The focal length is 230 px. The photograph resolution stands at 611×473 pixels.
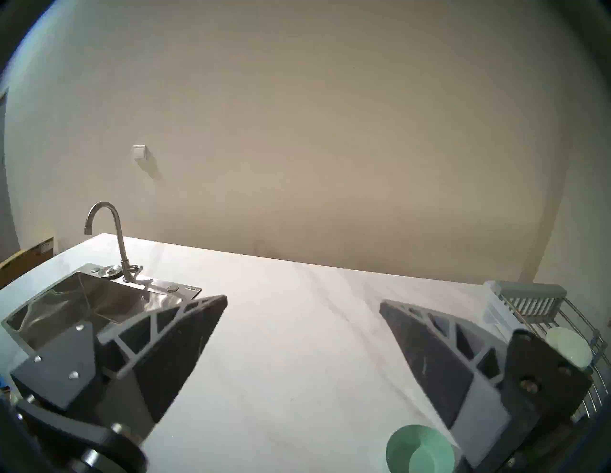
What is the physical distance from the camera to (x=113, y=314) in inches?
28.63

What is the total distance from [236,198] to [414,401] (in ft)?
3.494

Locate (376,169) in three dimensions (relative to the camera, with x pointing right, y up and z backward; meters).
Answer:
(0.333, 0.299, -1.035)

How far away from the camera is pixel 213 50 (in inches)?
35.92

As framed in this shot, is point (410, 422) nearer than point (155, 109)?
Yes

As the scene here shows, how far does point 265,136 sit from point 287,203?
326 millimetres

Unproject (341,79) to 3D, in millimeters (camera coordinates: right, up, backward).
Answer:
(158, 657, -914)

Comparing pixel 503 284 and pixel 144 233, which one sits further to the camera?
pixel 144 233

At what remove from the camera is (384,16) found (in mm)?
787

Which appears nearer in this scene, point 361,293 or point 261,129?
point 361,293

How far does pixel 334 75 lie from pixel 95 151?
1381mm

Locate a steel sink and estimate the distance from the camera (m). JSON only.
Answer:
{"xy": [82, 298], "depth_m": 0.730}

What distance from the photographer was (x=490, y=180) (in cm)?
98.1

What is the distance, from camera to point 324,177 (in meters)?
1.073

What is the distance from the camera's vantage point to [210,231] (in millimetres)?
1238

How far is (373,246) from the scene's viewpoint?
116.3 cm

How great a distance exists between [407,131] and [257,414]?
43.57 inches

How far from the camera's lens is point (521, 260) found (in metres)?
1.089
